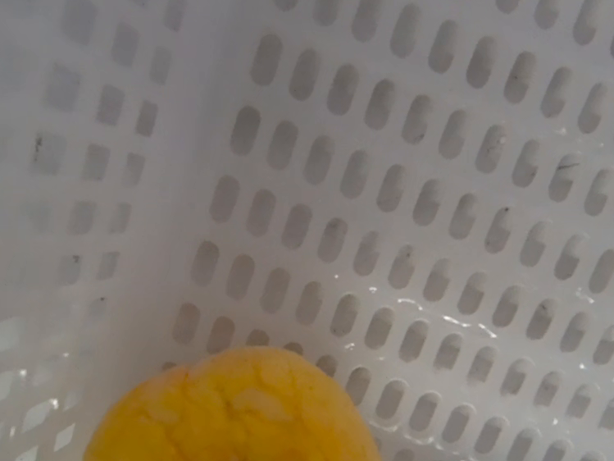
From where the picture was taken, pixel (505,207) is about 14.4 cm away.
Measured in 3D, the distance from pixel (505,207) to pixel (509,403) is 5.0 cm.
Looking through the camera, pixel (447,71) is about 14.0 cm away.
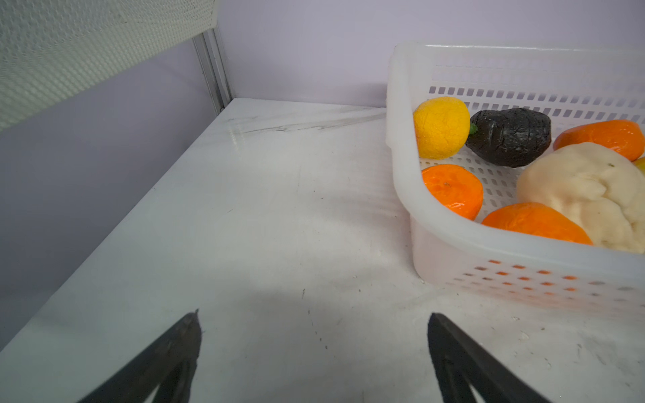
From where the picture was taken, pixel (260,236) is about 22.0 cm away.
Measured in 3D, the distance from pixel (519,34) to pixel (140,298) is 52.2 cm.
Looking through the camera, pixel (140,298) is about 18.6 cm away.
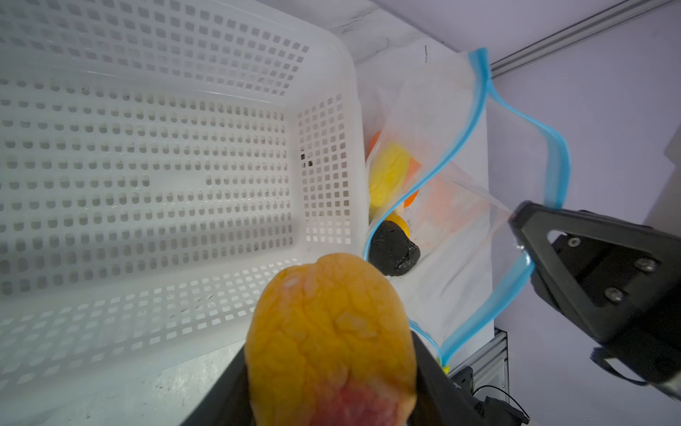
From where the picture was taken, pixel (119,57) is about 22.9 cm away.
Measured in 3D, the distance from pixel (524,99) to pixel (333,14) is 58.1 cm.
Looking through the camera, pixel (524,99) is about 64.8 cm away.
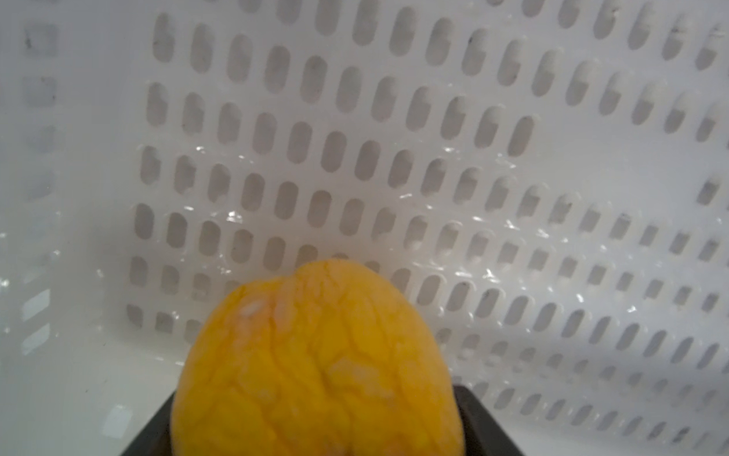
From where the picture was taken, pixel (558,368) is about 14.6 cm away.
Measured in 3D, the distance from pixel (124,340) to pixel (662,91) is 17.2 cm.
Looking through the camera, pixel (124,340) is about 12.5 cm away.
